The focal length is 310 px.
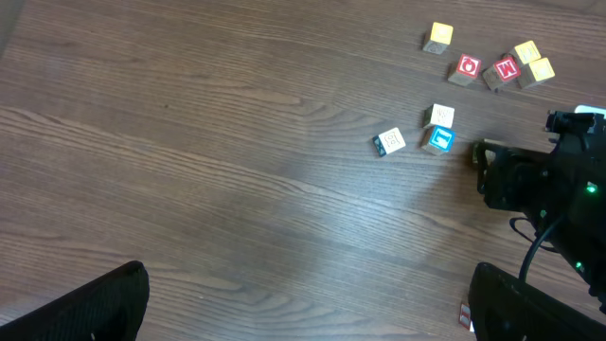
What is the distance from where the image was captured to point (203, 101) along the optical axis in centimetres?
46.5

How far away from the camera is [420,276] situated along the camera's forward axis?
1.422ft

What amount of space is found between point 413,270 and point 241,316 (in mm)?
249

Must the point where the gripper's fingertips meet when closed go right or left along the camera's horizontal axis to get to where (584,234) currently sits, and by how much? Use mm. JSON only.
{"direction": "right", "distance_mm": 243}

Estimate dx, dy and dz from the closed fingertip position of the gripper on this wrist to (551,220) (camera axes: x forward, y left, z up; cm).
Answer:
(19.8, -23.9, -1.3)

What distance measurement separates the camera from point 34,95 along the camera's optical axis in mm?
464

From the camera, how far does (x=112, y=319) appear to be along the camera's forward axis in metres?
0.073

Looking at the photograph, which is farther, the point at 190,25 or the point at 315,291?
the point at 190,25

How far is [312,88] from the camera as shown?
47.0 centimetres

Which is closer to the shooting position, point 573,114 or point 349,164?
point 573,114

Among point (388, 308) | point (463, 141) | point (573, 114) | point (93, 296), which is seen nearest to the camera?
point (93, 296)

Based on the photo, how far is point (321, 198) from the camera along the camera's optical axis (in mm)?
447

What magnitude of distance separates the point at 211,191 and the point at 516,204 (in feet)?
1.275

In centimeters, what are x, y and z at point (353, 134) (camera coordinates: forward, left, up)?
(46.0, -7.3, 5.4)

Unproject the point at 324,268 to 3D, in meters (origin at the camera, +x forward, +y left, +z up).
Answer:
(0.434, -0.028, -0.137)

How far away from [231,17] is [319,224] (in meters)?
0.351

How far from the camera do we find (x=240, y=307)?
426mm

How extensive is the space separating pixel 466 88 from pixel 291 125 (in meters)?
0.276

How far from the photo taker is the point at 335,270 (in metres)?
0.434

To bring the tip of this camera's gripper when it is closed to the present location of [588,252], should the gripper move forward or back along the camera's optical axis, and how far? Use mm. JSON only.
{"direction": "forward", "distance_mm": 168}

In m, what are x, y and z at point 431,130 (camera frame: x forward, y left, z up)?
(0.443, -0.183, 0.059)

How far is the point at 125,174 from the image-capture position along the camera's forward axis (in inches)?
17.67

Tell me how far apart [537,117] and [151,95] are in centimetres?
58.9

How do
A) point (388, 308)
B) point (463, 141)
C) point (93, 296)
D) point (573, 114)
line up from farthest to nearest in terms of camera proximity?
point (463, 141) > point (388, 308) > point (573, 114) > point (93, 296)

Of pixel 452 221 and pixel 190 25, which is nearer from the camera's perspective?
pixel 452 221

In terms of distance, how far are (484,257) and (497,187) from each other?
14.0cm

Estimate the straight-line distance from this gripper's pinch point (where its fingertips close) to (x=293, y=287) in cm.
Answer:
35.9
